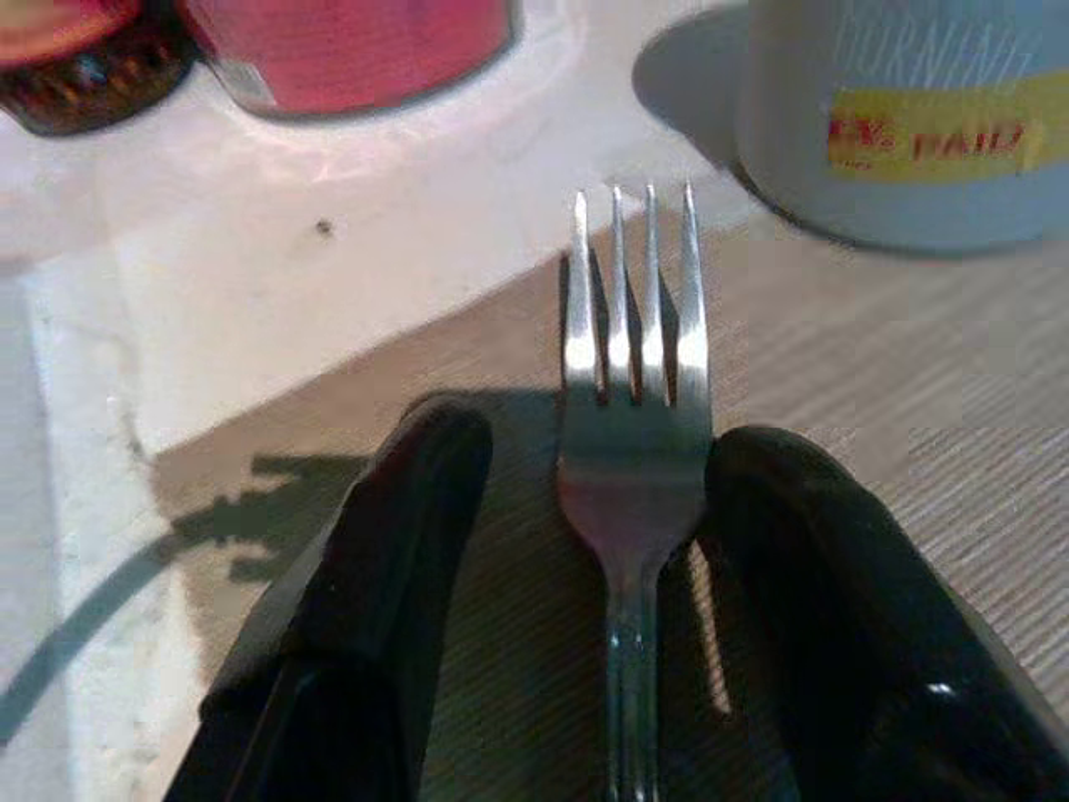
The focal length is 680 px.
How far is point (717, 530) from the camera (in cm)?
10.1
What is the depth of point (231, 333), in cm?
14.8
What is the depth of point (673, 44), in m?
0.20
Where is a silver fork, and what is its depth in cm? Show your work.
Position in the image: (632, 446)
Endpoints: (558, 489), (703, 496)
Size in the image = sqrt((703 - 558)^2 + (496 - 489)^2) = 145 px
Real size: about 2.3 cm
Depth = focal length * real size / size in the image = 680 * 2.3 / 145 = 10.8 cm
